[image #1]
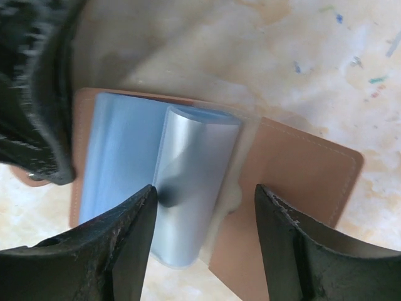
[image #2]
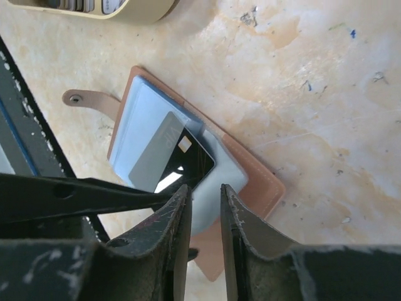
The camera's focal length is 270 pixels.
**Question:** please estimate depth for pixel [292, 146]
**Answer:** Pixel [292, 146] sits about 170 millimetres away.

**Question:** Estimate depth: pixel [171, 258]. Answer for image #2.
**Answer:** Roughly 76 millimetres from the viewpoint.

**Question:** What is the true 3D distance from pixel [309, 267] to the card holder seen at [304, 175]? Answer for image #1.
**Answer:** Estimated: 68 millimetres.

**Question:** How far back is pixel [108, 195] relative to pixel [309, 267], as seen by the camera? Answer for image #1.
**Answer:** Close to 86 millimetres.

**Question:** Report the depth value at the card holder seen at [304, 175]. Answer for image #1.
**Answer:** 128 millimetres, roughly.

